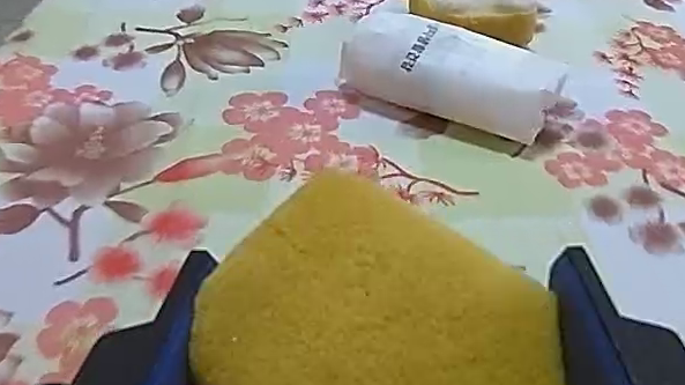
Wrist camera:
in the photo, does the yellow fruit rind have to go down or up to get to the white paper roll? Answer in JSON.
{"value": "down"}

Is the width of the white paper roll smaller than 1.9 centimetres? Answer in JSON.
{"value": false}

